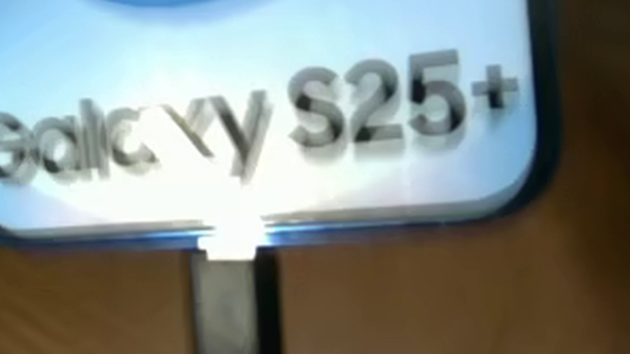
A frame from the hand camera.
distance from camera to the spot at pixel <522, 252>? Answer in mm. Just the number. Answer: 260
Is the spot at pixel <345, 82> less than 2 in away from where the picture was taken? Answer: nope
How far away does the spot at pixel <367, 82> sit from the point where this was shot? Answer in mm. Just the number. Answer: 73
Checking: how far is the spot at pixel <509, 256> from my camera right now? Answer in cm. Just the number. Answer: 26.1
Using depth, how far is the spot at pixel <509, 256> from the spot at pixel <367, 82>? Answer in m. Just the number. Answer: 0.202
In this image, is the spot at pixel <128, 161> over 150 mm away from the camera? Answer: nope
